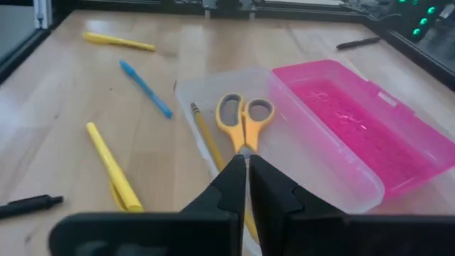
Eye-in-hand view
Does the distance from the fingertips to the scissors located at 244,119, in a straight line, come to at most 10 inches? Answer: yes
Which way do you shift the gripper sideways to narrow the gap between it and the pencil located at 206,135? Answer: left
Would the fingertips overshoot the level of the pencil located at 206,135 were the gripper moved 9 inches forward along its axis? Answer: yes
